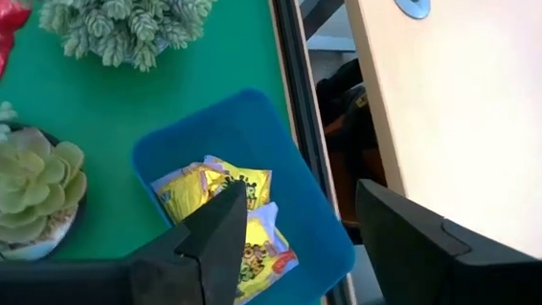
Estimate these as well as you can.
Operator: How far does the camera sit from the blue tray at (304, 225)? A rough figure will do.
Robot: 31 cm
Operator: From where this photo was taken, how far away is point (260, 54)? A rough figure will do.
Robot: 36 cm
Operator: The blue tray at (304, 225) and point (267, 112): distance? A rough figure will do.
Robot: 12 cm
